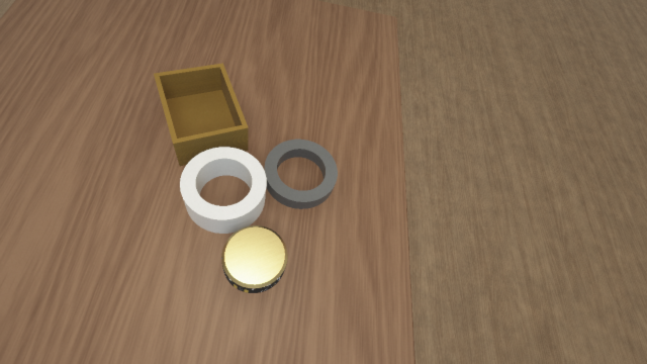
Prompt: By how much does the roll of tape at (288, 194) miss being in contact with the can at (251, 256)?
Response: about 0.056 m

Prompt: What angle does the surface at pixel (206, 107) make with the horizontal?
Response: about 0°

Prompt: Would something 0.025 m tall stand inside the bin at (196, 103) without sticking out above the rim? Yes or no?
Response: yes

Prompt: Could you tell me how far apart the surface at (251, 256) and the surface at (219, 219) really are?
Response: about 0.063 m

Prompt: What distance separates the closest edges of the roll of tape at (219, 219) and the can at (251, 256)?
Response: about 0.010 m

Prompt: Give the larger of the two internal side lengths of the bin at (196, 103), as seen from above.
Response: about 0.122 m

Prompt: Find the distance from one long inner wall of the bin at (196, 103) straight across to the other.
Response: about 0.093 m

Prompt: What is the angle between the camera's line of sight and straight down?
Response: about 31°

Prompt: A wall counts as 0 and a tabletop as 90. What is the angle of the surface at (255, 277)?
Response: about 90°

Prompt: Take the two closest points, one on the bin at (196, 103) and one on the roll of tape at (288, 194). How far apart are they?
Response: about 0.038 m

